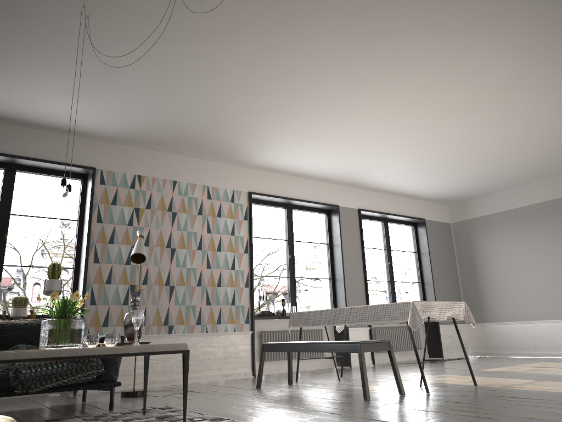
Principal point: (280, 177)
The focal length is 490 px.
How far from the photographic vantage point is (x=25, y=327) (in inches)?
168

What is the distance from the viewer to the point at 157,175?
661cm

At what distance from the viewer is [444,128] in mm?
6296

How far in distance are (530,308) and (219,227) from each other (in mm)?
5792

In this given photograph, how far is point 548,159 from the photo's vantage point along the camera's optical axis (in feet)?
25.1

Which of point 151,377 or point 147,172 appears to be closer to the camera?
point 151,377

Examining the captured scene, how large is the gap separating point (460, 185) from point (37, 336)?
7.24 metres

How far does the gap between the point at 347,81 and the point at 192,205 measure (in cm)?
295

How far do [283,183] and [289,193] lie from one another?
18 centimetres

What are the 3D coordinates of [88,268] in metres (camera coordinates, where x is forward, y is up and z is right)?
(5.76, -1.08, -2.29)

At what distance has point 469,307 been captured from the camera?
959 cm

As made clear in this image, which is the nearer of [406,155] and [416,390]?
[416,390]

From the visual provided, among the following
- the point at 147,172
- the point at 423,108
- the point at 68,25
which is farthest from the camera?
the point at 147,172

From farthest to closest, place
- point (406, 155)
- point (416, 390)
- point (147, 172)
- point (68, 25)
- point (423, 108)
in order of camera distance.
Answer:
point (406, 155)
point (147, 172)
point (423, 108)
point (416, 390)
point (68, 25)

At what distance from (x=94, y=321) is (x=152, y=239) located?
1.20 m

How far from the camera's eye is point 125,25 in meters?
3.98

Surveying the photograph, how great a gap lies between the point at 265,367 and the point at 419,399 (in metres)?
3.57

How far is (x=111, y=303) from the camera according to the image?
19.1ft

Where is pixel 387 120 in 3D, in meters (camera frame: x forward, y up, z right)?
(5.98, 0.71, 1.31)

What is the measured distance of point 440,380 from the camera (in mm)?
5257

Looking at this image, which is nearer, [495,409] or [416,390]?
[495,409]

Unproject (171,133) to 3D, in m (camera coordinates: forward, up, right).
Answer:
(6.11, 0.56, -1.38)

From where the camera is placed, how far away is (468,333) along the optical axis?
31.2ft
